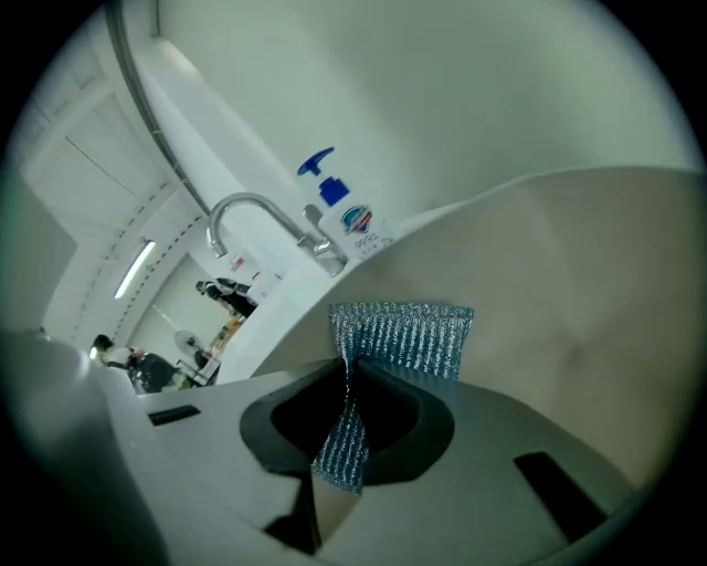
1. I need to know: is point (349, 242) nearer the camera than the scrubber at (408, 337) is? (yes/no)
no
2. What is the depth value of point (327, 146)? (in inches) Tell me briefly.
Depth: 13.4 inches.
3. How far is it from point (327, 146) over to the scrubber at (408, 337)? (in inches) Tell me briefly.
Looks like 17.5 inches.
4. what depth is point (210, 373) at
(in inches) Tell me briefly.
Estimated at 110.5 inches.
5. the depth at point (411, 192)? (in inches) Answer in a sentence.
It's 12.6 inches away.
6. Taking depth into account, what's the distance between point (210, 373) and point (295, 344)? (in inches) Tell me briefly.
Straight line: 183.4 inches.
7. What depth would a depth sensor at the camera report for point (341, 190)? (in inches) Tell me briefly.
Close to 6.6 inches.
